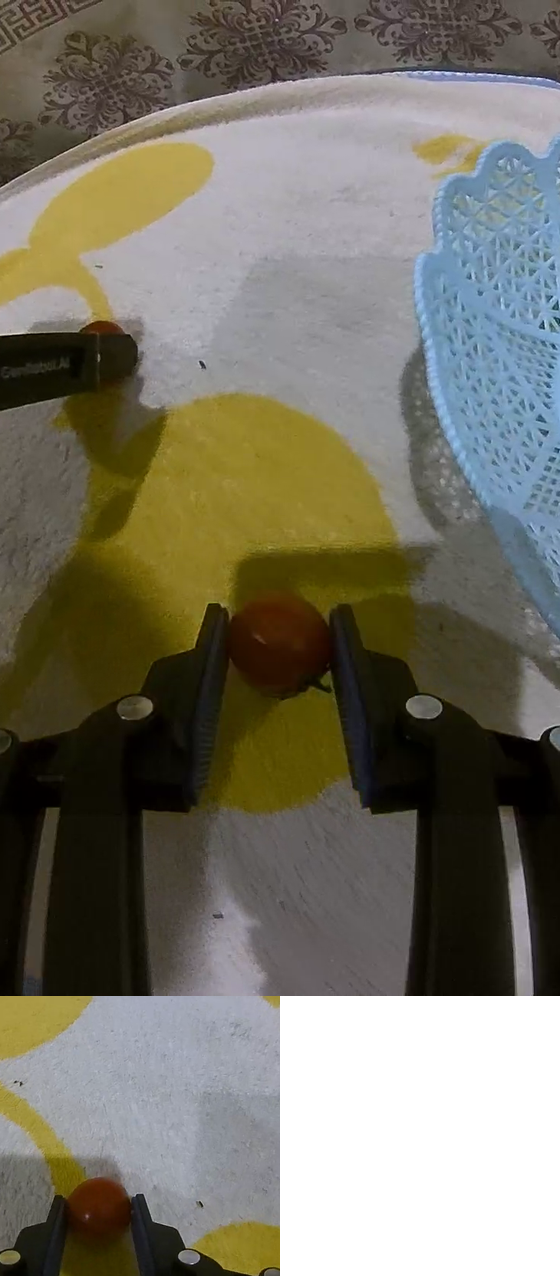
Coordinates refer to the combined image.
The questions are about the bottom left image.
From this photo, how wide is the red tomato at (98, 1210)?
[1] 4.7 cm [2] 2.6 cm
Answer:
2
